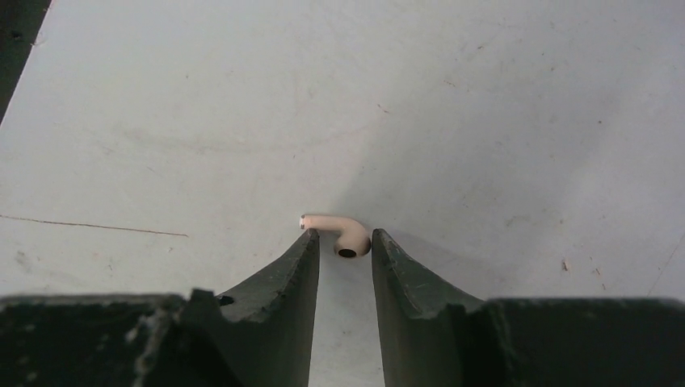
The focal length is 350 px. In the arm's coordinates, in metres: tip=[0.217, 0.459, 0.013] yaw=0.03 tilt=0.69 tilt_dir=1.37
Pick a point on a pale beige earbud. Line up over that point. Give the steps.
Pale beige earbud: at (354, 232)
Going straight down, the gripper lands at: (343, 235)
Gap right in the image ≈ 0.004 m
Gap up in the image ≈ 0.001 m
Image right, in the arm's axes = (cos(yaw), sin(yaw)) = (cos(0.03), sin(0.03)) = (1.000, 0.030)
Image up, in the arm's axes = (-sin(yaw), cos(yaw)) = (-0.030, 1.000)
Move = gap right × image right + gap up × image up = 0.004 × (1.000, 0.030) + 0.001 × (-0.030, 1.000) = (0.004, 0.001) m
New position = tip + move = (0.217, 0.459) + (0.004, 0.001) = (0.221, 0.460) m
Distance to move = √(0.004² + 0.001²) = 0.004 m
Already lined up (within 0.02 m)? 0.004 < 0.02, so yes
